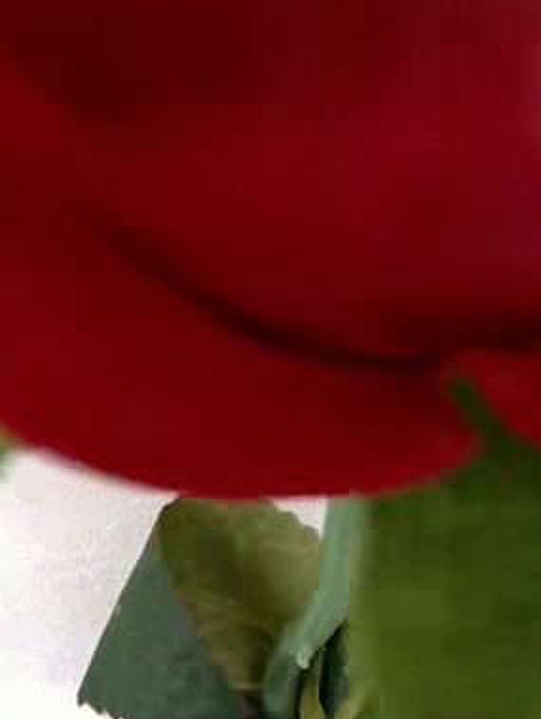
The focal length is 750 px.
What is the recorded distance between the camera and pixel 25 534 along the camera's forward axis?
102mm

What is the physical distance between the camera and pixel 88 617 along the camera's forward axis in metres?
0.103

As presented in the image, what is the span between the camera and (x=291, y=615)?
93 millimetres

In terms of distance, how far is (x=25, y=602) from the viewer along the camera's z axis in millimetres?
105

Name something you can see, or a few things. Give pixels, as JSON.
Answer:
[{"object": "bloom", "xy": [291, 101]}]

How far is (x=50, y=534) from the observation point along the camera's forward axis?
0.330 feet
